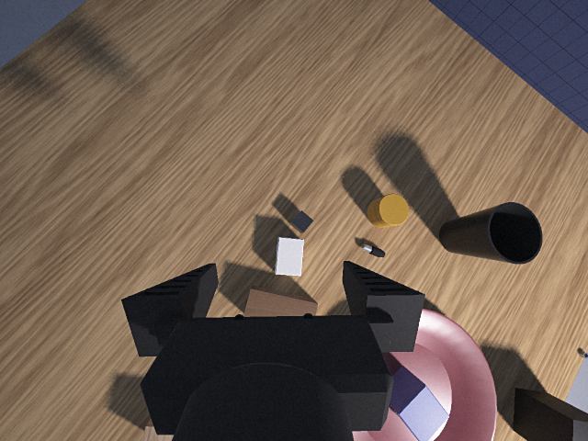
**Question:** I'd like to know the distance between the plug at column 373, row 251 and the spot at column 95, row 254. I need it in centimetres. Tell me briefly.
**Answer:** Just about 39.0cm.

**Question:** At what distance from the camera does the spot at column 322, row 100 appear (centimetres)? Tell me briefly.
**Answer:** About 37.7cm from the camera.

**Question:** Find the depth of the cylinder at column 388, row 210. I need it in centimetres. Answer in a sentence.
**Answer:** It's about 32.5cm away.

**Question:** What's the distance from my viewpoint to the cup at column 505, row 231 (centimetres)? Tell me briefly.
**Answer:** 32.4cm or so.

